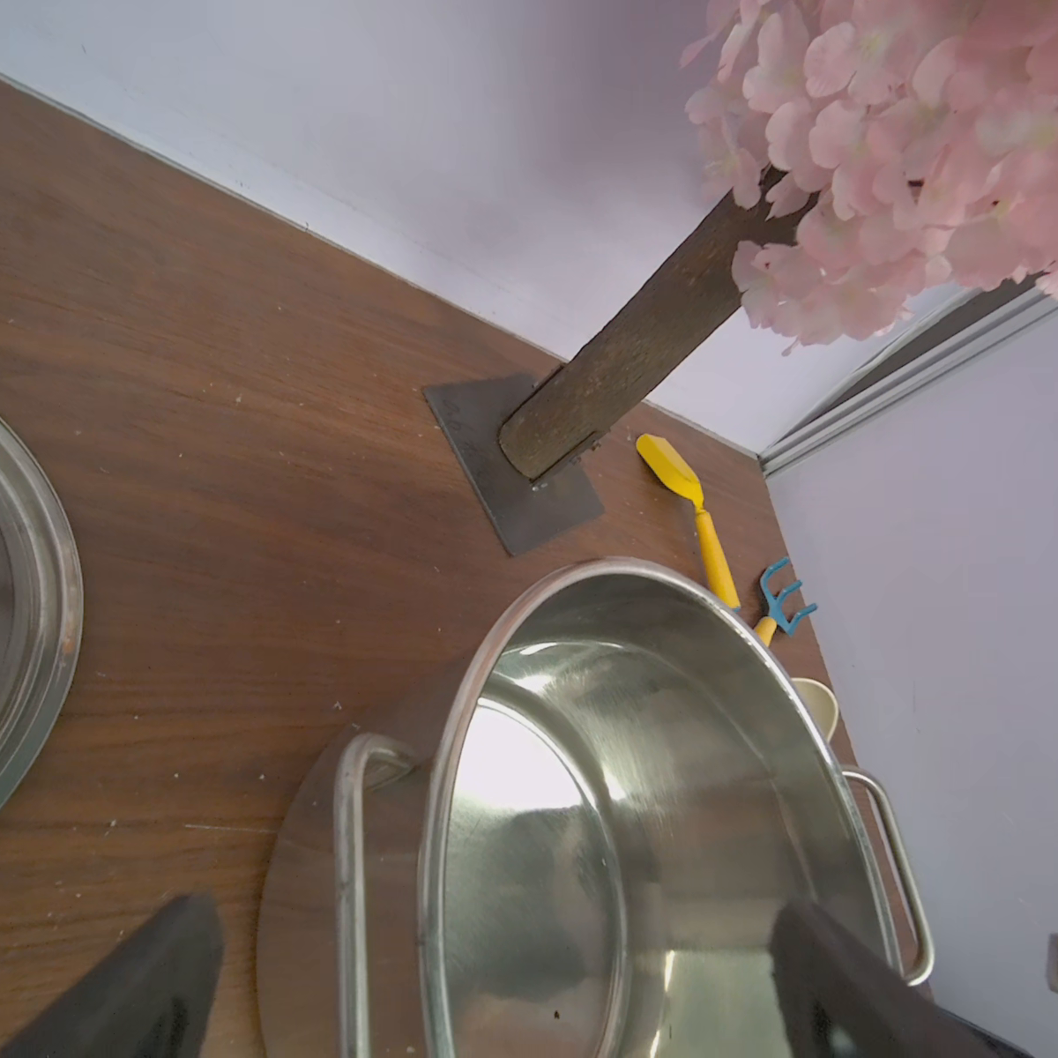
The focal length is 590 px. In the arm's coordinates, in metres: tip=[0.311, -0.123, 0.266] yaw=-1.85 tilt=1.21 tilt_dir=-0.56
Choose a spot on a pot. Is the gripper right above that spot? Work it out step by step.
Pot: pixel (551, 839)
Where the gripper would land: (160, 980)
Error right in the image: about 0.210 m
Error up in the image: about 0.077 m
Image right, in the arm's axes = (cos(yaw), sin(yaw)) = (cos(-1.85), sin(-1.85)) = (-0.276, -0.961)
Image up, in the arm's axes = (-sin(yaw), cos(yaw)) = (0.961, -0.276)
Move = error right * image right + error up * image up = 0.210 * (-0.276, -0.961) + 0.077 * (0.961, -0.276) = (0.016, -0.223) m
New position = tip + move = (0.311, -0.123) + (0.016, -0.223) = (0.327, -0.346) m
Length of the move = sqrt(0.016^2 + (-0.223)^2) = 0.224 m
Lined up (within 0.02 m)? 0.224 >= 0.02, so no
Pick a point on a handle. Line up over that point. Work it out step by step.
Handle: pixel (368, 747)
Where the gripper would land: (160, 980)
Error right in the image: about 0.014 m
Error up in the image: about 0.051 m
Image right, in the arm's axes = (cos(yaw), sin(yaw)) = (cos(-1.85), sin(-1.85)) = (-0.276, -0.961)
Image up, in the arm's axes = (-sin(yaw), cos(yaw)) = (0.961, -0.276)
Move = error right * image right + error up * image up = 0.014 * (-0.276, -0.961) + 0.051 * (0.961, -0.276) = (0.045, -0.028) m
New position = tip + move = (0.311, -0.123) + (0.045, -0.028) = (0.356, -0.151) m
Length of the move = sqrt(0.045^2 + (-0.028)^2) = 0.053 m
Already lined up (within 0.02 m)? 0.053 >= 0.02, so no
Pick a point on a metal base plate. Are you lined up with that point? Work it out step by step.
Metal base plate: pixel (532, 512)
Where the gripper would land: (160, 980)
Error right in the image: about 0.194 m
Error up in the image: about 0.315 m
Image right, in the arm's axes = (cos(yaw), sin(yaw)) = (cos(-1.85), sin(-1.85)) = (-0.276, -0.961)
Image up, in the arm's axes = (-sin(yaw), cos(yaw)) = (0.961, -0.276)
Move = error right * image right + error up * image up = 0.194 * (-0.276, -0.961) + 0.315 * (0.961, -0.276) = (0.249, -0.273) m
New position = tip + move = (0.311, -0.123) + (0.249, -0.273) = (0.560, -0.396) m
Length of the move = sqrt(0.249^2 + (-0.273)^2) = 0.369 m
Lined up (within 0.02 m)? 0.369 >= 0.02, so no
